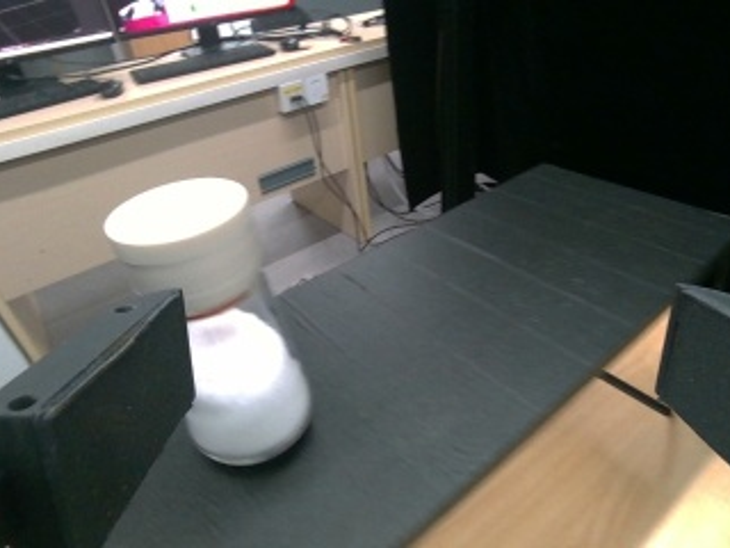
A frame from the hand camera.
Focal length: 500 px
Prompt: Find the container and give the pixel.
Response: (x=231, y=343)

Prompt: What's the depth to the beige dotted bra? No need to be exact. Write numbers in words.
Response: not in the image

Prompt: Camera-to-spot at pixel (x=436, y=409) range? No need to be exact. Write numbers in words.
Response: ten inches

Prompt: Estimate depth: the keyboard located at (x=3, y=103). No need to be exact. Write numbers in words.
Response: fifty-six inches

